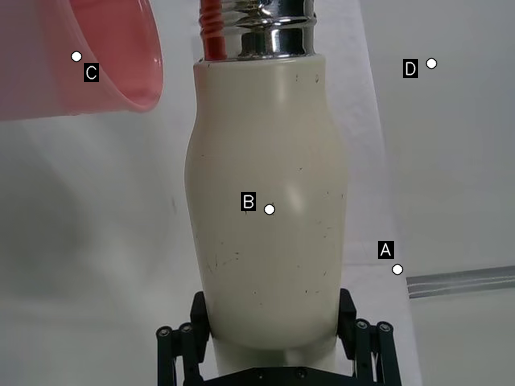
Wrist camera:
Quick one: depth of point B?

Somewhere near 11.7 centimetres.

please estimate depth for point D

It's 66.9 centimetres away.

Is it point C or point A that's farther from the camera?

point A

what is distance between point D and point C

Around 75.6 centimetres.

